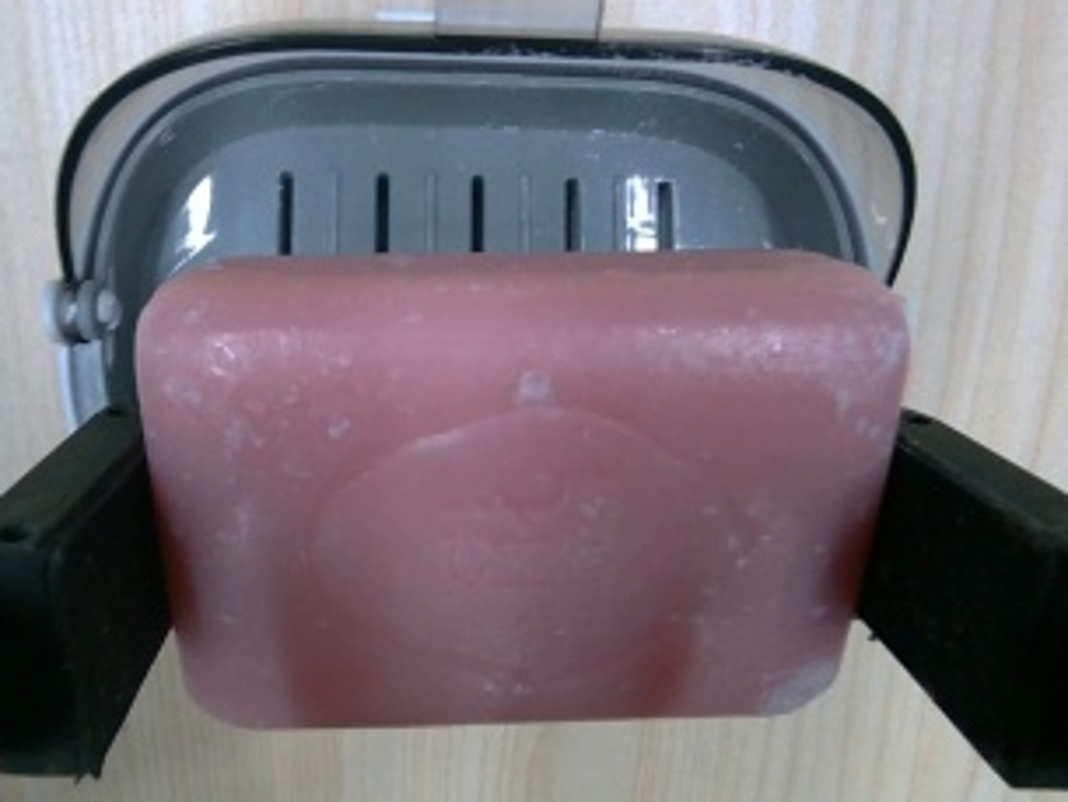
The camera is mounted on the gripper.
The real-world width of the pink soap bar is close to 51 mm.
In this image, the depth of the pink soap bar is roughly 75 mm.
